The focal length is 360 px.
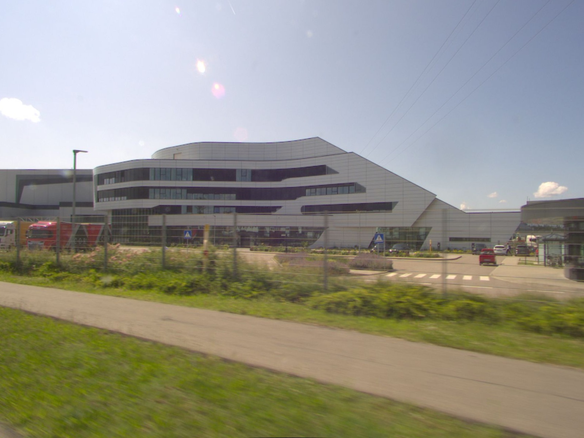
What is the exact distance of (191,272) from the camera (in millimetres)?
9821

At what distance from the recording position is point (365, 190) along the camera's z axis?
2770 inches

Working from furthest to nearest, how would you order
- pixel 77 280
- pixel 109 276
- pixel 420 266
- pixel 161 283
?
pixel 420 266 > pixel 77 280 > pixel 109 276 > pixel 161 283

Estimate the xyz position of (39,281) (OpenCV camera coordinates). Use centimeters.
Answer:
(-771, 183, 1082)

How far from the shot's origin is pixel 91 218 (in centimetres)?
1189

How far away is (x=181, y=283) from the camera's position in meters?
9.10

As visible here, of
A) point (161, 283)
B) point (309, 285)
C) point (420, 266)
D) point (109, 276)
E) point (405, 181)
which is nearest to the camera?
point (309, 285)

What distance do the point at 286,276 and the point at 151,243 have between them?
4391 millimetres

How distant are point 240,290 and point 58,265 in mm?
8002

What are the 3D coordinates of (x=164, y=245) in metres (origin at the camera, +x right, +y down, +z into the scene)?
(-3.74, 0.75, 10.42)

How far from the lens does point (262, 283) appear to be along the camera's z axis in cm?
866

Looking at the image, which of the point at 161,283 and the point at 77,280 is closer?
the point at 161,283

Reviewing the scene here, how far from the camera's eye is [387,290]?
7292 mm

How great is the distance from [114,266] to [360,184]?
207 ft

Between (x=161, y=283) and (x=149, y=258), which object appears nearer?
(x=161, y=283)

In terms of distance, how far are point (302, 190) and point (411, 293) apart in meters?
71.4

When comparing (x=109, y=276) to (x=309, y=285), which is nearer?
(x=309, y=285)

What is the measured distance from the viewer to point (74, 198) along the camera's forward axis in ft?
52.1

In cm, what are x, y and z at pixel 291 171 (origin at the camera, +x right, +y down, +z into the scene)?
(-12, -1024, 7975)

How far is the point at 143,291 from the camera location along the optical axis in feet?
30.4

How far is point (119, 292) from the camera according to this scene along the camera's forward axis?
29.7ft

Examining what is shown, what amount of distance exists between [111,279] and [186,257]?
2180mm

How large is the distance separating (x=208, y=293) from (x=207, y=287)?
24 cm
